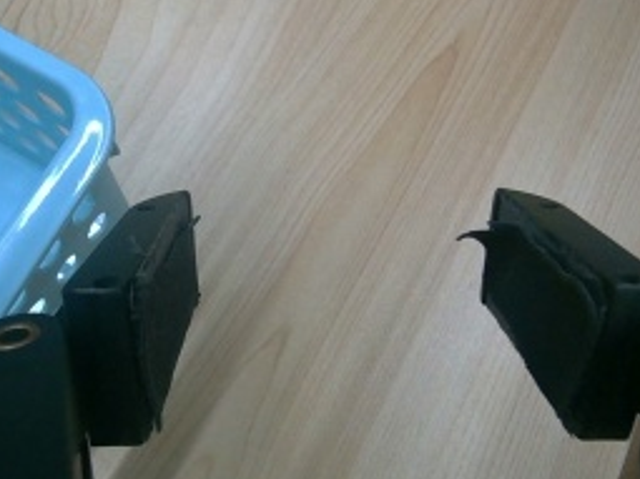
How far off is the blue basket at (84, 146) from whoever took this picture? Tell me briefly.
12.0 cm.

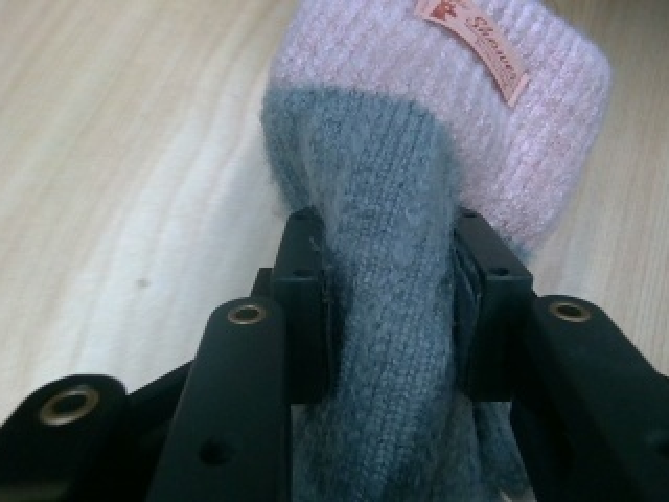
How far off is the knitted sock at (431, 137) from whoever took this picture? Tell me briefly.
8.6 cm.

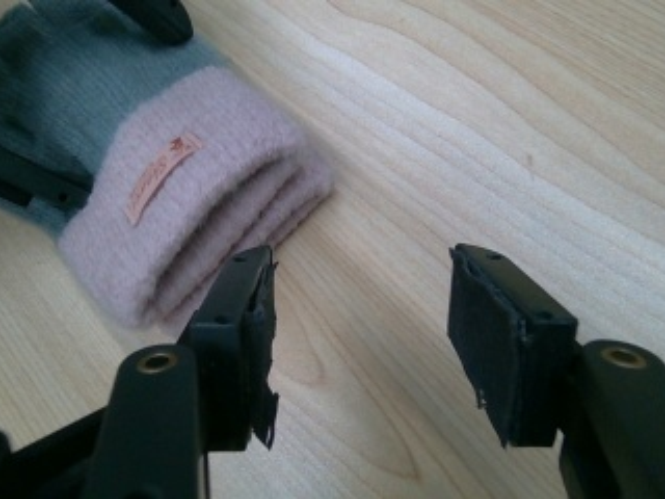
How far off is the pink cuff at (188, 177) from whoever took this picture? Tell me briefly.
13.0 cm.

